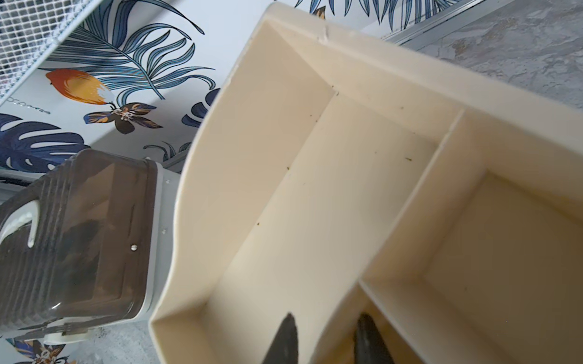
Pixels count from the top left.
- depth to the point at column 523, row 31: 0.314 m
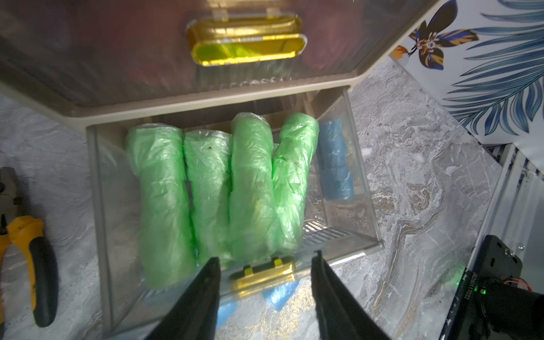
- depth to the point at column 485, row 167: 0.376 m
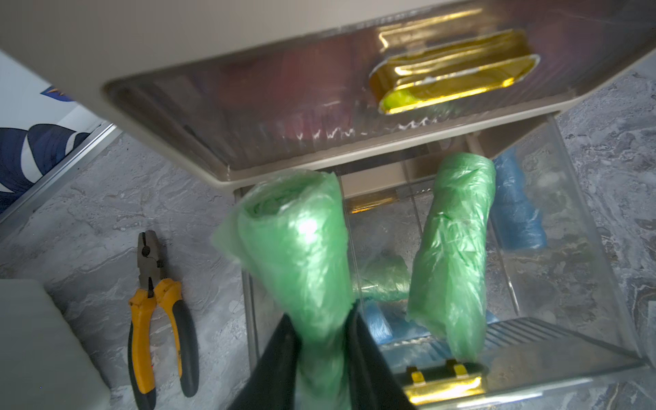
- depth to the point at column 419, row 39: 0.064 m
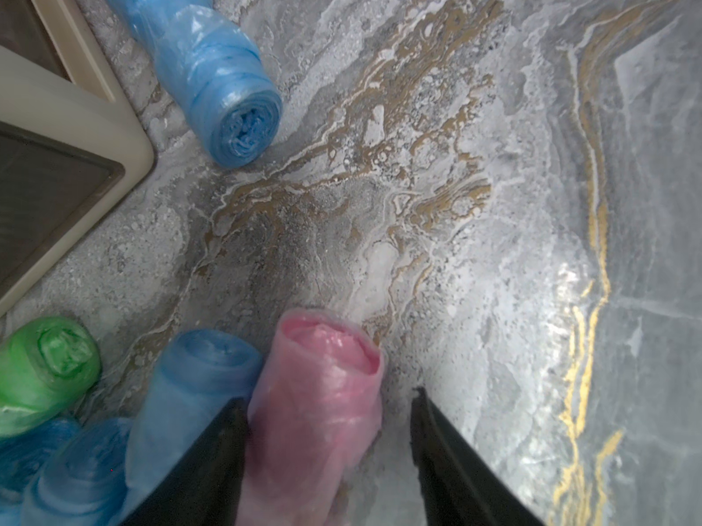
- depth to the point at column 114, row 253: 0.144 m
